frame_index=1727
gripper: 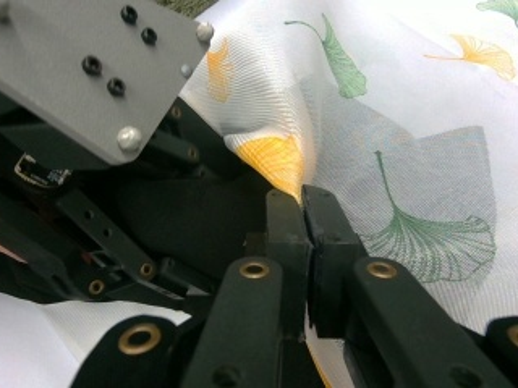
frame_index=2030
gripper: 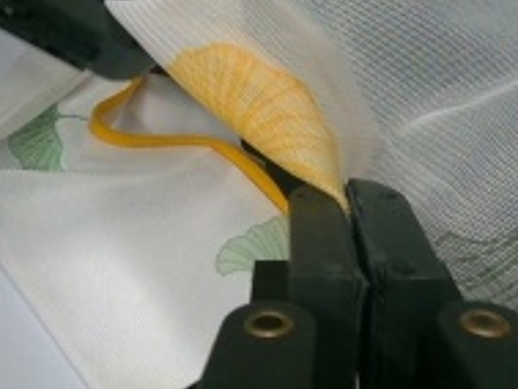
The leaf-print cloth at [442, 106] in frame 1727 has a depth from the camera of 25.8 cm.
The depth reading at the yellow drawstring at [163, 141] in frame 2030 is 23.2 cm.
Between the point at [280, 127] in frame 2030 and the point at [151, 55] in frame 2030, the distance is 5.1 cm.
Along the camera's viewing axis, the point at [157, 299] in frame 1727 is 16.8 cm out.
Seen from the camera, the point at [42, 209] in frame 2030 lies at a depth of 23.5 cm.
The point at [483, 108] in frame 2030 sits 19.8 cm from the camera.
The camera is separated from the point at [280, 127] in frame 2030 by 15.6 cm.
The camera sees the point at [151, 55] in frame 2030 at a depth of 18.0 cm.
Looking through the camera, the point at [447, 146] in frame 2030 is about 19.5 cm away.
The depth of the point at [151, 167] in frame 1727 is 16.0 cm.
